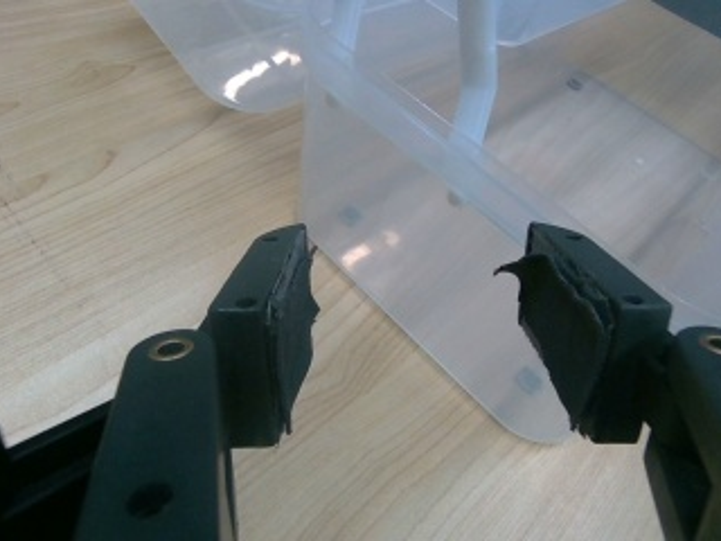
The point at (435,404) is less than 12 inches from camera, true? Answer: yep
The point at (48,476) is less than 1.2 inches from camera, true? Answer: nope
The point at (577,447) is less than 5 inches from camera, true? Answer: nope
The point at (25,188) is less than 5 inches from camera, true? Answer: nope
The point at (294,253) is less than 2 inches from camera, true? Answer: nope
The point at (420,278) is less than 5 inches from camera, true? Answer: nope
